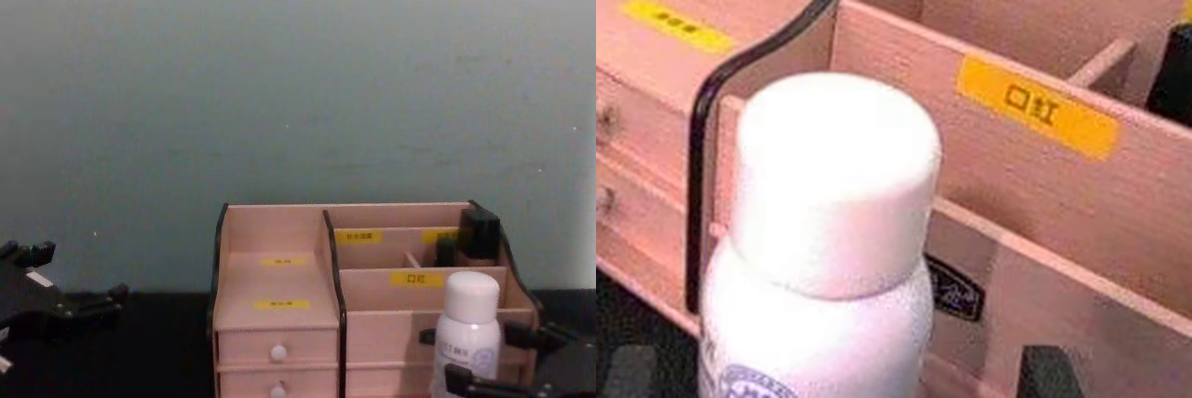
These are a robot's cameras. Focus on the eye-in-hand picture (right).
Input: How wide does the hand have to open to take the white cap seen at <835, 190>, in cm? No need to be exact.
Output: Close to 3 cm.
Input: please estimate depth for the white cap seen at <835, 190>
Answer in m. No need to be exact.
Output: Close to 0.14 m.
